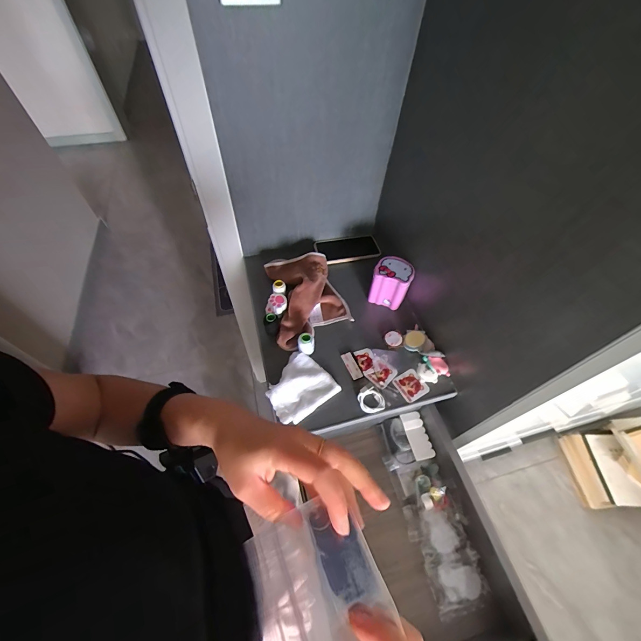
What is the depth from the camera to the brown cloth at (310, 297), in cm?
70.5
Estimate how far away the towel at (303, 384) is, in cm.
57.6
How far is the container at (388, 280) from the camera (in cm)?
70.4
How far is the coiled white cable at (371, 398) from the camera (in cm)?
58.1
